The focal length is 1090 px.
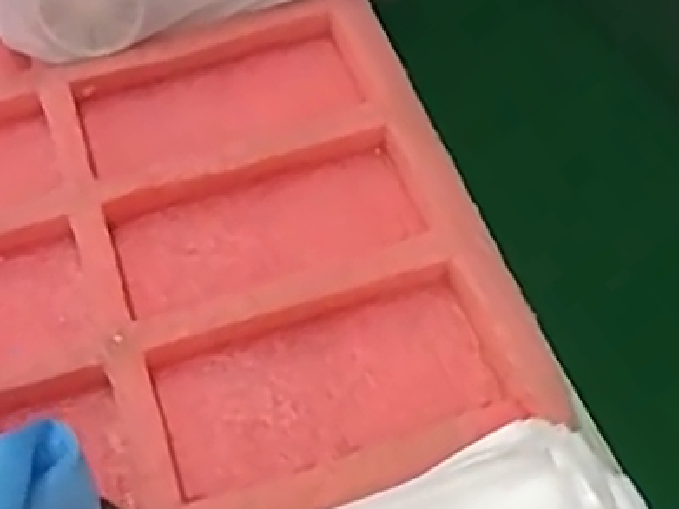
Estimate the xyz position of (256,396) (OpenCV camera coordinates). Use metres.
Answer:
(-0.035, 0.060, 0.457)

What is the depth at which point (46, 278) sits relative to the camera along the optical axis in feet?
1.614

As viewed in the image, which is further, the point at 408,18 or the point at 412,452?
the point at 408,18

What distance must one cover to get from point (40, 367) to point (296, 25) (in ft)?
0.742

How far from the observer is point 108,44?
545 millimetres

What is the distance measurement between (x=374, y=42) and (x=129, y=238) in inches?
6.29

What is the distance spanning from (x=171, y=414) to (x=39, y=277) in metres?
0.098

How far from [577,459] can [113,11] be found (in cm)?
30.9

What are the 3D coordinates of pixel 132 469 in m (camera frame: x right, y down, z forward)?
(-0.083, 0.086, 0.430)

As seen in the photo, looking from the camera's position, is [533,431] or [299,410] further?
[299,410]

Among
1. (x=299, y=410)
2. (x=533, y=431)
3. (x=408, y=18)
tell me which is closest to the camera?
(x=533, y=431)

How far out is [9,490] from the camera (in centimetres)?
31.1

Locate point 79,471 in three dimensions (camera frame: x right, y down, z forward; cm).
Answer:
(-8.3, 6.9, 34.4)

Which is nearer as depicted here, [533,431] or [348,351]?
[533,431]

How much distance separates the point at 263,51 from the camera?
56.2 centimetres

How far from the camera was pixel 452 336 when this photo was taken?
47.0 cm

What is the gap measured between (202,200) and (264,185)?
0.101 ft

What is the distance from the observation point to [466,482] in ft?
1.306

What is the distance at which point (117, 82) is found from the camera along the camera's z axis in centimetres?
55.0

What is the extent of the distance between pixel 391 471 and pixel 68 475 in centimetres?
13.0

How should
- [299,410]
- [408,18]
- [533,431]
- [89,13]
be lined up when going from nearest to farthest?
[533,431], [299,410], [89,13], [408,18]

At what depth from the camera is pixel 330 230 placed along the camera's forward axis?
49.4 centimetres

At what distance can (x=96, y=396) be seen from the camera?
1.496ft
